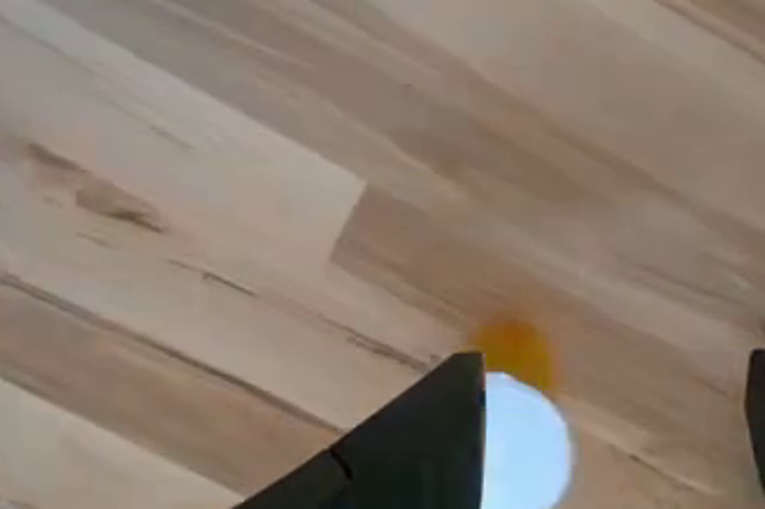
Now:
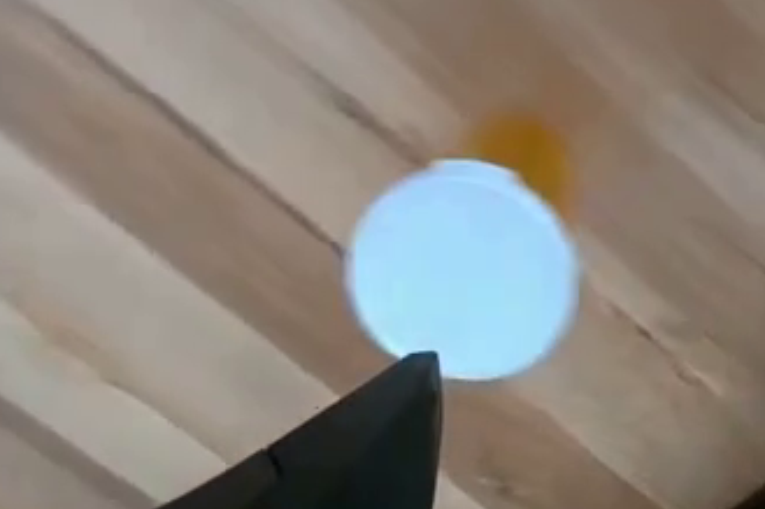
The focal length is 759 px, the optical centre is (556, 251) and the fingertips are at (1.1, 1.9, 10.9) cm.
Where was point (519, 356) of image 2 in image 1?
[545, 497]
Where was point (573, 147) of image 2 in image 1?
[548, 335]
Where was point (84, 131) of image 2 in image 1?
[176, 412]
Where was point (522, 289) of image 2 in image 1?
[528, 450]
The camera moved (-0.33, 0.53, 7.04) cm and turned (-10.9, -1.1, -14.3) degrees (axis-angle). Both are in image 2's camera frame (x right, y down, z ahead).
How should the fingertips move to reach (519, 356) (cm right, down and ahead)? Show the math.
Match in image 1: (545, 497)
Lens distortion: small, but there's too little parallax to triangulate reliably
Depth ~ 15.4 cm
Right of the camera = (x - centre x) * depth / focal length = (519 - 556) * 15.4 / 759 = -0.8 cm
Down from the camera = (y - centre y) * depth / focal length = (356 - 251) * 15.4 / 759 = 2.1 cm
Offset = (right, down, depth) - fingertips = (-0.8, 2.1, 15.4) - (1.1, 1.9, 10.9) = (-1.9, 0.2, 4.5) cm
Would the fingertips close on that exact spot? no
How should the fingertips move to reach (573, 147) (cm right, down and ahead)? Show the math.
Match in image 1: (548, 335)
Lens distortion: small
Without the rotation = (548, 335) rotated by (10.9, 1.1, 14.3) degrees = (560, 189)
Parallax in y = 189 - 147 = 42 px
Pixels from centre = 189 - 251 = -62 px
Depth = (focal length * move down - pixels from centre * move ahead) / parallax = (759 * 0.53 - (-62) * 7.04) / 42 = (402.27 - (-436.48)) / 42 = 838.75 / 42 = 20.0 cm
Right of the camera = (x - centre x) * depth / focal length = (573 - 556) * 20.0 / 759 = 0.4 cm
Down from the camera = (y - centre y) * depth / focal length = (147 - 251) * 20.0 / 759 = -2.7 cm
Offset = (right, down, depth) - fingertips = (0.4, -2.7, 20.0) - (1.1, 1.9, 10.9) = (-0.7, -4.6, 9.1) cm
Would the fingertips close on that exact spot? no
